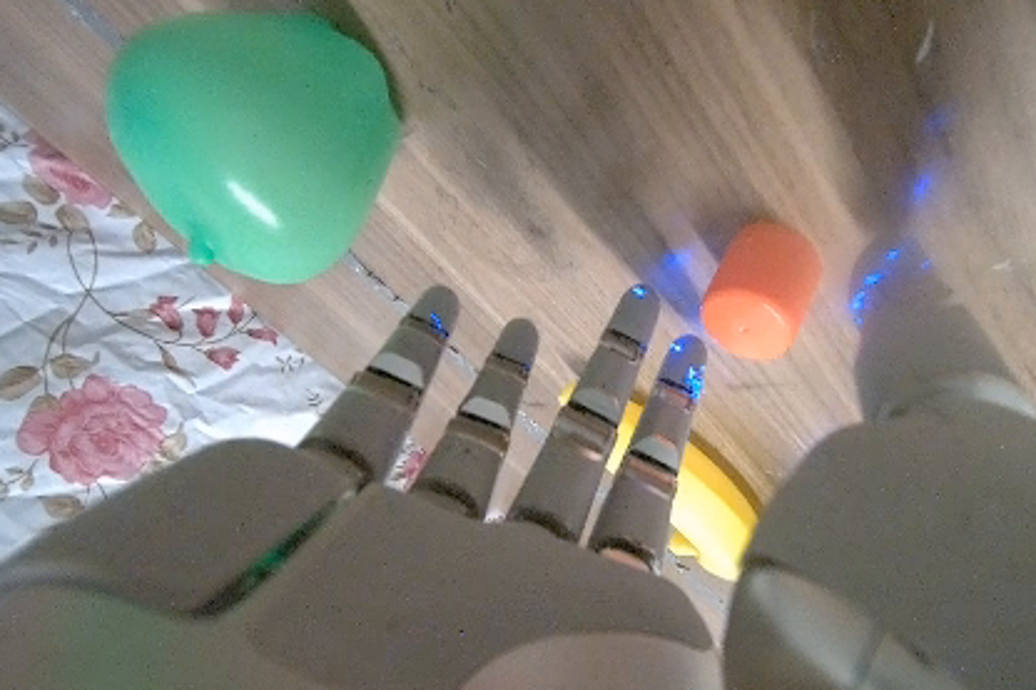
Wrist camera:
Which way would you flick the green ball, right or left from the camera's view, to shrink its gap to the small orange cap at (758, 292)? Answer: right
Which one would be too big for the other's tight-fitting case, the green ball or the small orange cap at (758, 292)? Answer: the green ball
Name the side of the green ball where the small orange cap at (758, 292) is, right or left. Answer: right
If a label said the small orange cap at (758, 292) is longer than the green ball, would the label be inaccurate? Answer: yes
